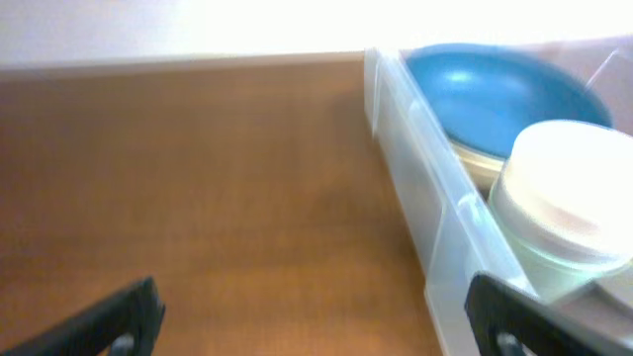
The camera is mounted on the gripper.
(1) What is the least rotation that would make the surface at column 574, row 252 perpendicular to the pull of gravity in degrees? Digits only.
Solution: 85
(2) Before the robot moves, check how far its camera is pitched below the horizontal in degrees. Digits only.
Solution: 45
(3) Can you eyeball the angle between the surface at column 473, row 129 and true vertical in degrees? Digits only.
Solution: 83
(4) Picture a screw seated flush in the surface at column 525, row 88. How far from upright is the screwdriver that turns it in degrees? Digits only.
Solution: 55
